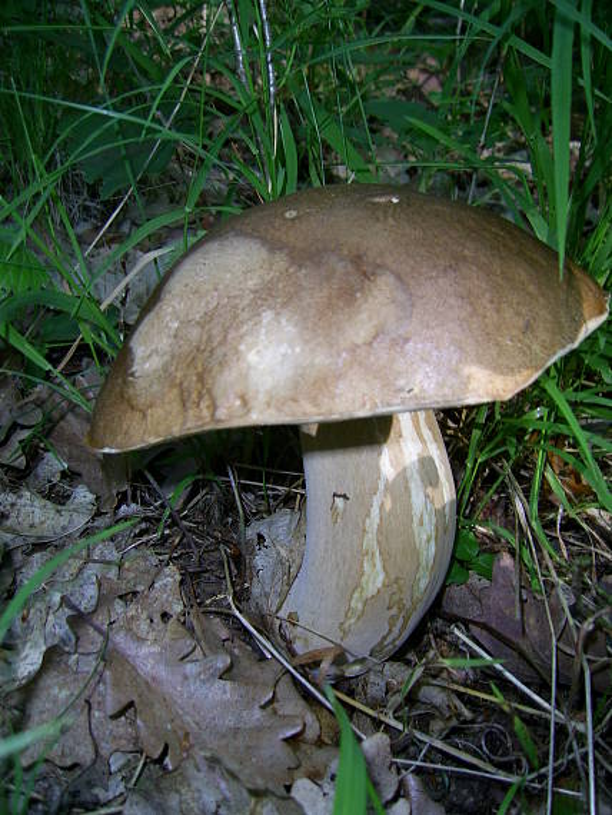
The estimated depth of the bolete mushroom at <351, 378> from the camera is 8.2 in.
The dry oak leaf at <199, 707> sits 10.2 in from the camera.
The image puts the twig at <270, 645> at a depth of 11.0 in.
